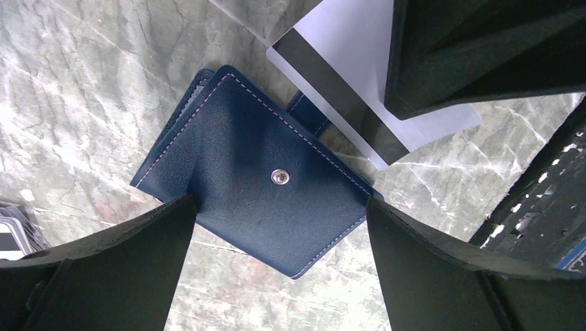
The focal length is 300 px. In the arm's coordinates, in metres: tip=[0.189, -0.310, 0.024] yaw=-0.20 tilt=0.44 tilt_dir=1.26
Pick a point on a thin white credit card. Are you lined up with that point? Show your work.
Thin white credit card: pixel (330, 53)
Spot straight below the gripper: (280, 202)
Gap right in the image ≈ 0.022 m
Gap up in the image ≈ 0.070 m
Image right, in the arm's axes = (cos(yaw), sin(yaw)) = (cos(-0.20), sin(-0.20)) = (0.980, -0.199)
Image up, in the arm's axes = (-sin(yaw), cos(yaw)) = (0.199, 0.980)
Move = gap right × image right + gap up × image up = 0.022 × (0.980, -0.199) + 0.070 × (0.199, 0.980) = (0.035, 0.064) m
Goal = tip + move = (0.189, -0.310) + (0.035, 0.064) = (0.224, -0.246) m
Length of the move = √(0.035² + 0.064²) = 0.073 m
Lined up (within 0.02 m)? 0.073 ≥ 0.02, so no
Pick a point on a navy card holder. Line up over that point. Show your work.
Navy card holder: pixel (237, 155)
Spot straight below the gripper: (280, 202)
Gap right in the image ≈ -0.019 m
Gap up in the image ≈ 0.026 m
Image right, in the arm's axes = (cos(yaw), sin(yaw)) = (cos(-0.20), sin(-0.20)) = (0.980, -0.199)
Image up, in the arm's axes = (-sin(yaw), cos(yaw)) = (0.199, 0.980)
Move = gap right × image right + gap up × image up = -0.019 × (0.980, -0.199) + 0.026 × (0.199, 0.980) = (-0.013, 0.029) m
Goal = tip + move = (0.189, -0.310) + (-0.013, 0.029) = (0.176, -0.281) m
Length of the move = √((-0.013)² + 0.029²) = 0.032 m
Lined up before the move (within 0.02 m)? 0.032 ≥ 0.02, so no
